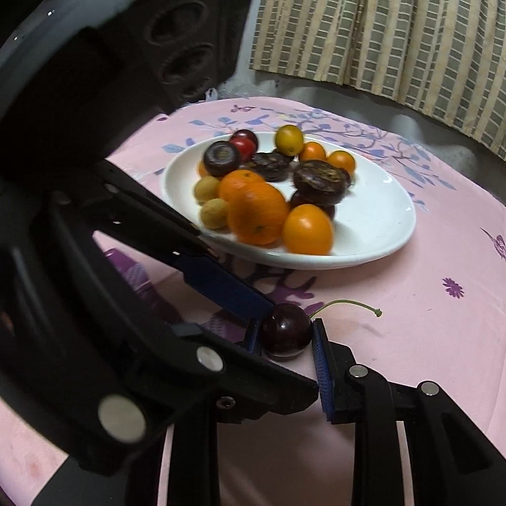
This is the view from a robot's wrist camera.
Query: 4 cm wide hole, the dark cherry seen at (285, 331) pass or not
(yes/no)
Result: yes
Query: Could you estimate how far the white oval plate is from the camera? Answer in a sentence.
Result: Seen from the camera, the white oval plate lies at a depth of 23.4 cm.
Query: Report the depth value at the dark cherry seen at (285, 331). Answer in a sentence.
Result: The dark cherry seen at (285, 331) has a depth from the camera of 10.8 cm.
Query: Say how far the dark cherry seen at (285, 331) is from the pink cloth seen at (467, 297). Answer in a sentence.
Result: A straight line from the dark cherry seen at (285, 331) to the pink cloth seen at (467, 297) would be 18.3 cm long.
